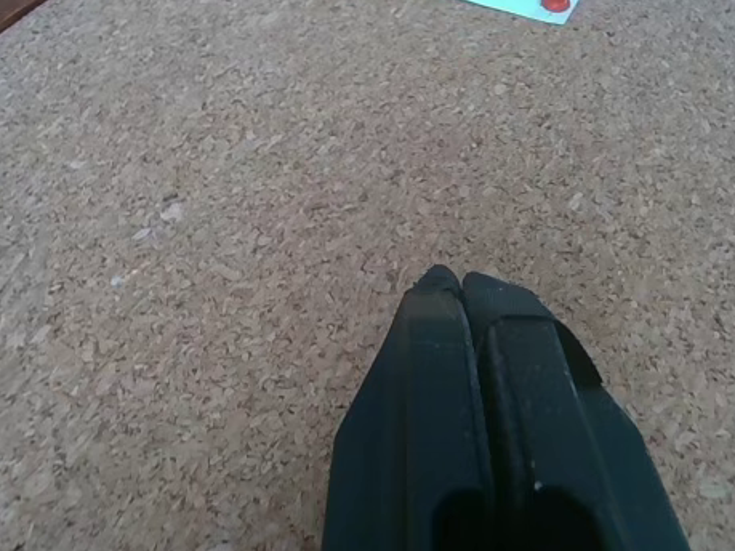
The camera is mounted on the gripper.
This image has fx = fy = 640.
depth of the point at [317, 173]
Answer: Around 0.125 metres.
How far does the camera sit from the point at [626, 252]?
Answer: 0.109 metres or so.
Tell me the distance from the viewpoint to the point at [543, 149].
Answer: Around 0.126 metres.
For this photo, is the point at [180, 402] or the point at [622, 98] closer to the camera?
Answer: The nearer one is the point at [180, 402].
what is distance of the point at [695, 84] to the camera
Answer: Approximately 0.135 metres.
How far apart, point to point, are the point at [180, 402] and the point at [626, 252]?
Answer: That's roughly 0.079 metres.
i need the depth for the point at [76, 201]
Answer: Maybe 0.125 metres.
